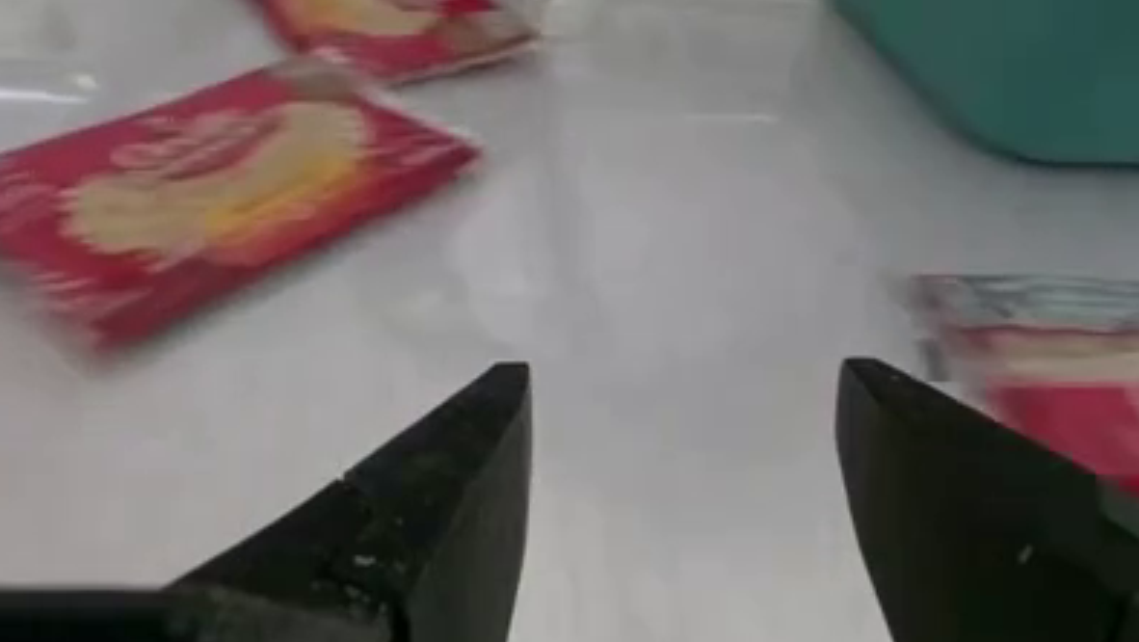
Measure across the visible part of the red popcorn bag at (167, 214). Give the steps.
Actual size ≈ 15.4 cm
Edge pixels: (7, 265), (437, 130)
Size in the image = √((437 − 7)² + (265 − 130)²) = 451 px
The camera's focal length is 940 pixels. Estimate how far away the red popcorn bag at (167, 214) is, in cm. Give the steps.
Depth = focal length × actual size / size in the image = 940 × 15.4 / 451 = 32.1 cm
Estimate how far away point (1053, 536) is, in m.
0.065
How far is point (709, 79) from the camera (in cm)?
46.3
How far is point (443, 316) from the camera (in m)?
0.299
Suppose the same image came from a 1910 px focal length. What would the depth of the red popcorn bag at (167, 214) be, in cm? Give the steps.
Depth = focal length × actual size / size in the image = 1910 × 15.4 / 451 = 65.2 cm
